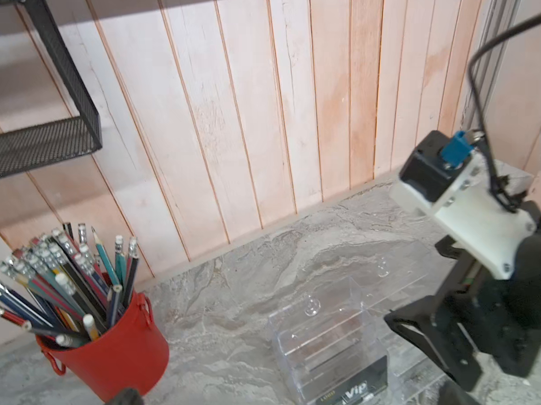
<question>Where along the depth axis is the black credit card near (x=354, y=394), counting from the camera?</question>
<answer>29.3 cm.</answer>
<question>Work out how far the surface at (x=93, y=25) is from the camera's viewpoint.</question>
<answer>36.6 cm.</answer>
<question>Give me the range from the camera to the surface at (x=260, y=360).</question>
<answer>35.8 cm.</answer>
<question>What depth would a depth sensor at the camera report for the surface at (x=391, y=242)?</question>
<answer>47.7 cm.</answer>
